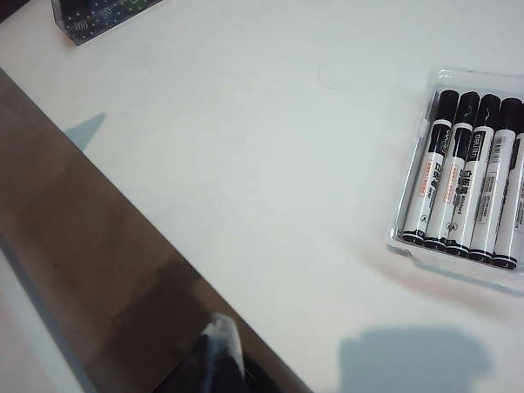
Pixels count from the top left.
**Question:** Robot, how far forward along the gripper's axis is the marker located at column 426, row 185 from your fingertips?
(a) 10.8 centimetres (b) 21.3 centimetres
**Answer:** b

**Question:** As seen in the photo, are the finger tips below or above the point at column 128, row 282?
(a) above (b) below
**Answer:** b

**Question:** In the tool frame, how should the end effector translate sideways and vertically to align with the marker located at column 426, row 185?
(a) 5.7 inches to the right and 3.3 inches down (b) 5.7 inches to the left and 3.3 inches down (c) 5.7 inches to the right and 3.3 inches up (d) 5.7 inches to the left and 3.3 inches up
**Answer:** a

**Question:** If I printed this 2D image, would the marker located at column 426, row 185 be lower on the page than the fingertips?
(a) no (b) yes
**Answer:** a

